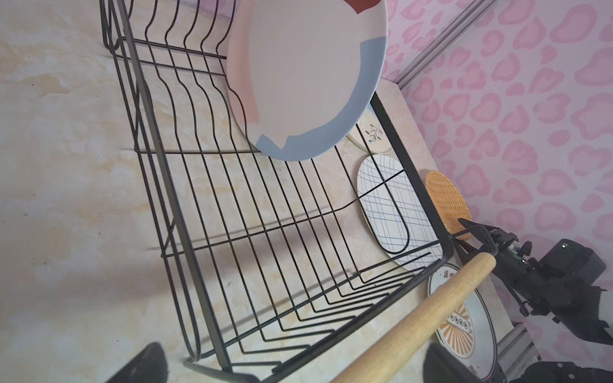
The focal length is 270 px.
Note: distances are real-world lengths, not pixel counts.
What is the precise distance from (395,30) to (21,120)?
2.612ft

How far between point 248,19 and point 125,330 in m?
0.408

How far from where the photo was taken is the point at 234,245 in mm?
341

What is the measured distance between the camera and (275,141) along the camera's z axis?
1.306 feet

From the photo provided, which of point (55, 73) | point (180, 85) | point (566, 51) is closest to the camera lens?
point (55, 73)

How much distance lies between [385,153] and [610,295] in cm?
42.4

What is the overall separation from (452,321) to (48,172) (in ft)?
2.165

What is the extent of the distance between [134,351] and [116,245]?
3.94 inches

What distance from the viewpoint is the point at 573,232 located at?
0.642 meters

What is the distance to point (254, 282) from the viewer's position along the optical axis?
0.334 meters

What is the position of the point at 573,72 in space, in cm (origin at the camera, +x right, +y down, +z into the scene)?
(58.9, -24.4, 64.7)

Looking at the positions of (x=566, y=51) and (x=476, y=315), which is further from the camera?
(x=566, y=51)

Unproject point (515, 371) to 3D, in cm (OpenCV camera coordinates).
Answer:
(44.1, 35.7, 58.1)

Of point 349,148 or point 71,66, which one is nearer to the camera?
point 71,66

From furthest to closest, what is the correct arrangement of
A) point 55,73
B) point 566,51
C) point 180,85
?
point 566,51, point 180,85, point 55,73

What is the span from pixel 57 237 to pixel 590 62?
3.194ft

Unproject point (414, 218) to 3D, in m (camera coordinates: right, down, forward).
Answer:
(0.234, 0.057, 0.605)

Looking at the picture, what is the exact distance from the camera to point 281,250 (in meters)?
0.376

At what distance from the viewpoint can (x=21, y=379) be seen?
0.628ft

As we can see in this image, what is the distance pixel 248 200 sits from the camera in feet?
1.259

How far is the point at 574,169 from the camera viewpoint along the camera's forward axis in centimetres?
64.2

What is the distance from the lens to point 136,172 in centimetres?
31.1
